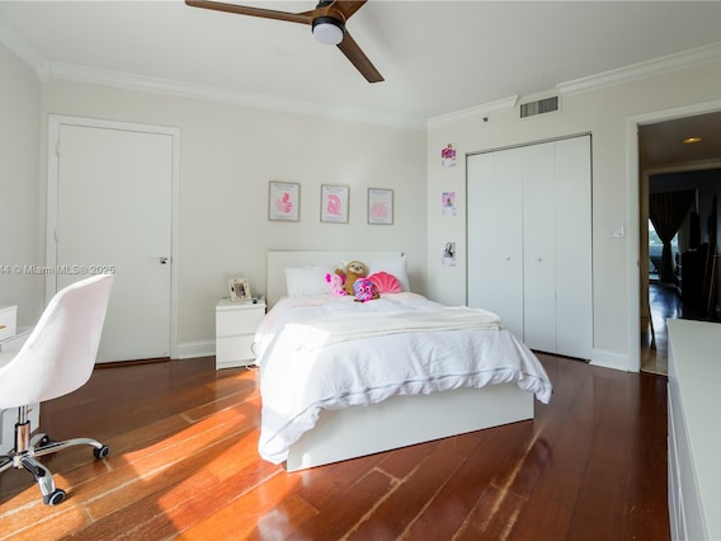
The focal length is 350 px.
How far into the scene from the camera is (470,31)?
8.19ft

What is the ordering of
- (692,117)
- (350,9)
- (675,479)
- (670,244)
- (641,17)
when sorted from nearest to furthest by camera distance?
(675,479), (350,9), (641,17), (692,117), (670,244)

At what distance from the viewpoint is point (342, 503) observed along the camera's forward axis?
1407 mm

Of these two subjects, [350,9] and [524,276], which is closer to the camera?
[350,9]

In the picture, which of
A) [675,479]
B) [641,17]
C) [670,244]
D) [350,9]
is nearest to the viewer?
[675,479]

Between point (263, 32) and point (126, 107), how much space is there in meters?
1.55

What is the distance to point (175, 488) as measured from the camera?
58.6 inches

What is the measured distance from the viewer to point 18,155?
261cm

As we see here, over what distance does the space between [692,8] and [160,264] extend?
173 inches

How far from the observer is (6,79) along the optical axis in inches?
97.6

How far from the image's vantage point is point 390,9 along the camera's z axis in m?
2.26

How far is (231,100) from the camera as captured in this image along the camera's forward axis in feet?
11.2

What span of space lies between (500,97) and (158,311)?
3938 millimetres

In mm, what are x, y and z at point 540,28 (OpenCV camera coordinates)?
(1259, -1694, 2462)

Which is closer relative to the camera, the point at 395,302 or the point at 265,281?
the point at 395,302

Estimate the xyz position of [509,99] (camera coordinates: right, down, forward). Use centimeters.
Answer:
(152, -173, 357)

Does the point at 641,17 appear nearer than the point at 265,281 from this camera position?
Yes

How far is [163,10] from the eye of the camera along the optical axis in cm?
229

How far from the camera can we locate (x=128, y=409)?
87.3 inches

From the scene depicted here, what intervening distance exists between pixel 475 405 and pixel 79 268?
3330 mm

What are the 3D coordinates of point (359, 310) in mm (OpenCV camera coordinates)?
(-4, 280, 2449)

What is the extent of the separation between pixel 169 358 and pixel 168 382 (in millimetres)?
649

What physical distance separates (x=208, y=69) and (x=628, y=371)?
442 cm
